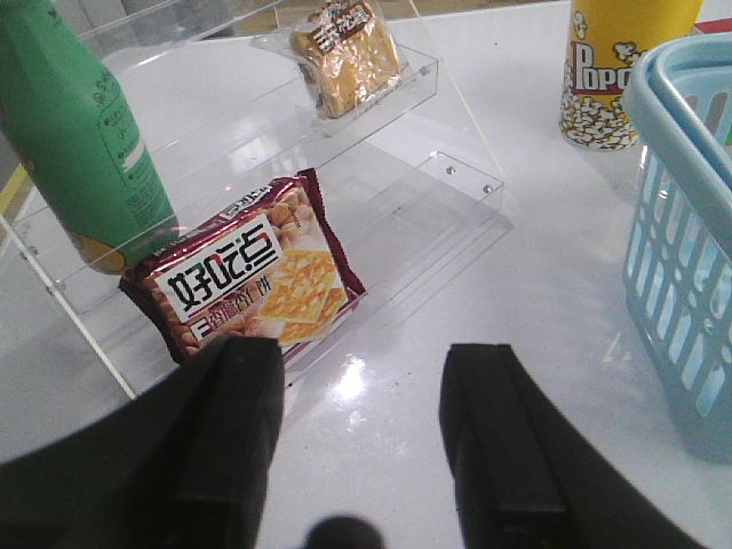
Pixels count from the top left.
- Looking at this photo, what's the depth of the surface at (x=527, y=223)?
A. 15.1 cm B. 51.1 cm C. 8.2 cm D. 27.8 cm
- B. 51.1 cm
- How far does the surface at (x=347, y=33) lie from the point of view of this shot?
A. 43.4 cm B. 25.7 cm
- A. 43.4 cm
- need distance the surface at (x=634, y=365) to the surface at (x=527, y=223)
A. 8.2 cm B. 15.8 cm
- B. 15.8 cm
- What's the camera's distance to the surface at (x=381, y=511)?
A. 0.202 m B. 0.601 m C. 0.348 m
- C. 0.348 m
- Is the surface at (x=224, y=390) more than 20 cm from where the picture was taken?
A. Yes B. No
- B. No
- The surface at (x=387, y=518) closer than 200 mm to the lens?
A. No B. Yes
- A. No
